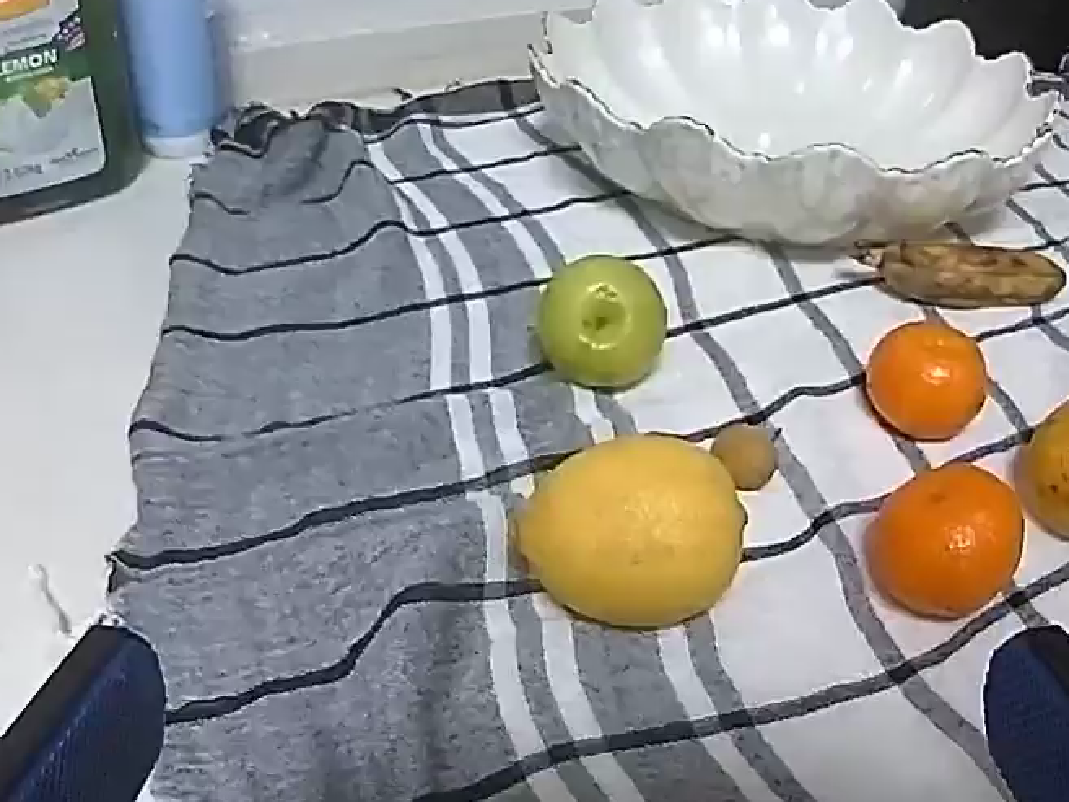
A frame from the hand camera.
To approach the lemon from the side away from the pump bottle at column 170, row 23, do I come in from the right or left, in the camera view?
Right.
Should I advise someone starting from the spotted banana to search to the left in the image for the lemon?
Yes.
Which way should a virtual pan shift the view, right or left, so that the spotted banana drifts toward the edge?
Left.
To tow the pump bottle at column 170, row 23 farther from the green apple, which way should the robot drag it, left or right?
Left.
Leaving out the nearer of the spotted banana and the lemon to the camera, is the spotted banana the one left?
Yes.
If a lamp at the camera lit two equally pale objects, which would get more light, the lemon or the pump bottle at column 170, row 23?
The lemon.
